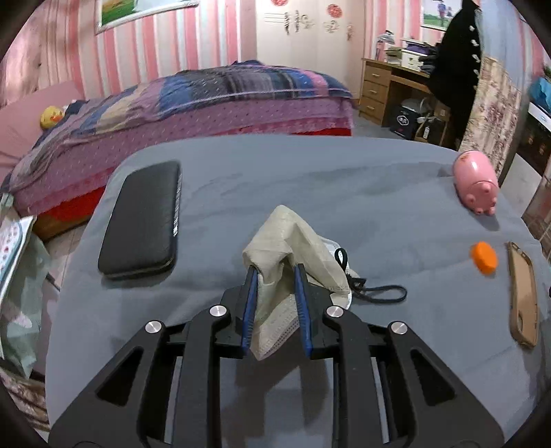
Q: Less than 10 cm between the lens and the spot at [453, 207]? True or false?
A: False
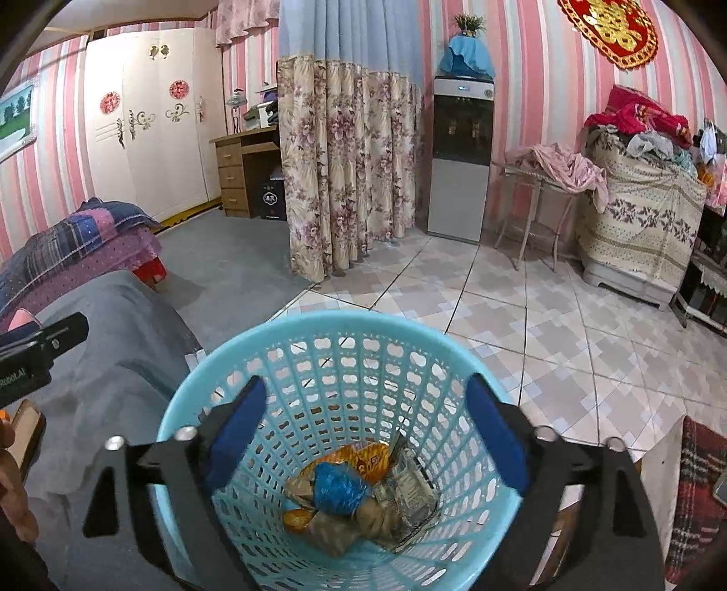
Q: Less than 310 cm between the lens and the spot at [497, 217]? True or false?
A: True
